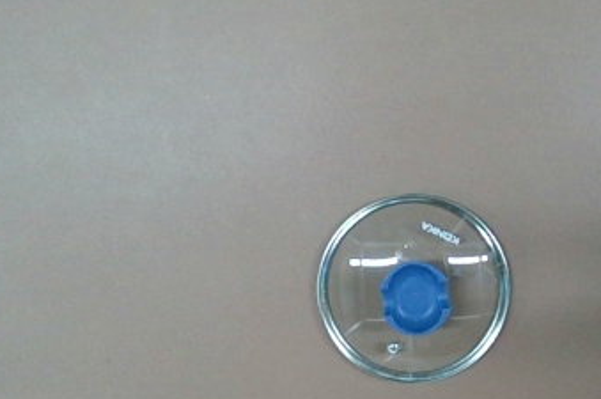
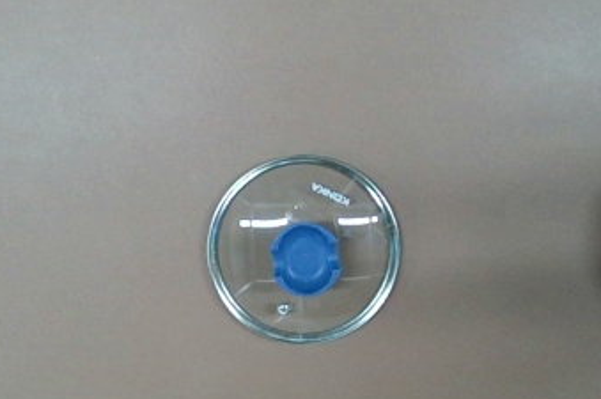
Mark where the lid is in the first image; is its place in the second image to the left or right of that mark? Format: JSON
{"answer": "left"}
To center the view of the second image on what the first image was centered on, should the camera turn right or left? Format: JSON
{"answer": "left"}
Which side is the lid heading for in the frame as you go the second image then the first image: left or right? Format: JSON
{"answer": "right"}
